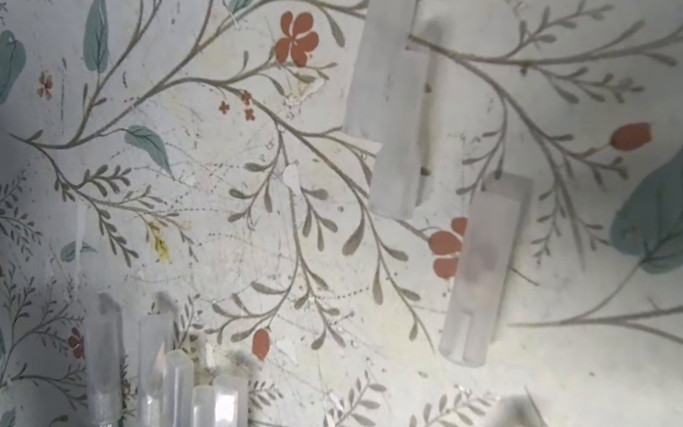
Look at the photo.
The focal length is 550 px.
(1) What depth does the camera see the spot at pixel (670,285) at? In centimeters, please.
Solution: The depth is 11.8 cm.
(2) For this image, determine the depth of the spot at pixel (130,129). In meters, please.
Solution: It's about 0.206 m away.
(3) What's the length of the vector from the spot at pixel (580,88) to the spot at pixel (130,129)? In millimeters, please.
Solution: My estimate is 157 mm.
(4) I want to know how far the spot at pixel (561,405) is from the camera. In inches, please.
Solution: The depth is 5.4 in.
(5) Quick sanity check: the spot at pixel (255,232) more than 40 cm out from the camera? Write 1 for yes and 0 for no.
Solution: 0
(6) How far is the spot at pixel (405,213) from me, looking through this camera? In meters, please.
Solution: Roughly 0.142 m.
